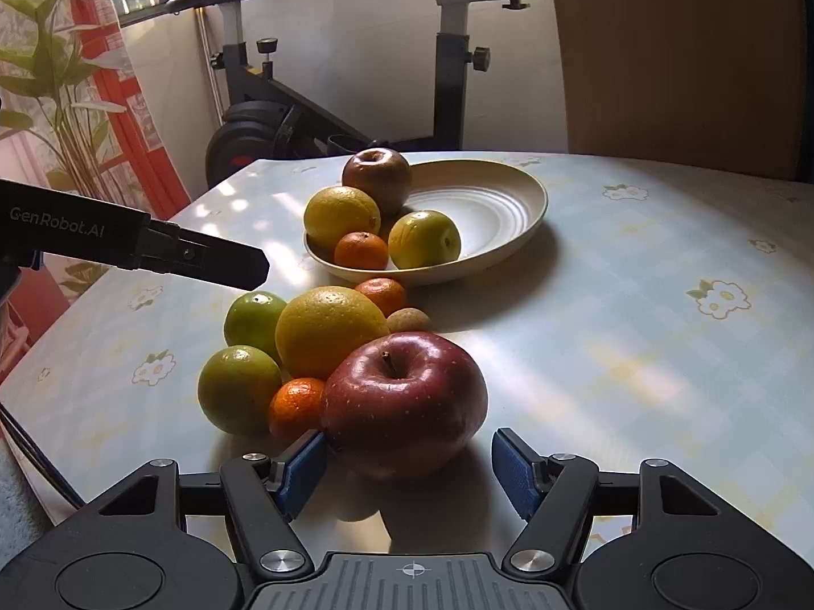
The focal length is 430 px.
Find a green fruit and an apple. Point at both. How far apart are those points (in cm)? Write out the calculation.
Green fruit: at (423, 238), depth: about 26.2 cm
Apple: at (404, 402), depth: about 13.2 cm
Offset across the image: about 8.4 cm
Depth offset = 26.2 - 13.2 = 13.0 cm
Straight-line distance = sqrt(offset across the image^2 + depth offset^2) = sqrt(8.4^2 + 13.0^2) = 15.5 cm
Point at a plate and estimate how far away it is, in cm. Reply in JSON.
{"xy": [496, 205], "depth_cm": 34.3}
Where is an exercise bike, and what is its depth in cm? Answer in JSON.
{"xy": [268, 120], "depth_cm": 94.8}
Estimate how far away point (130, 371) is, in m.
0.296
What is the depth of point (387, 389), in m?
0.135
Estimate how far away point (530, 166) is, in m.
0.423
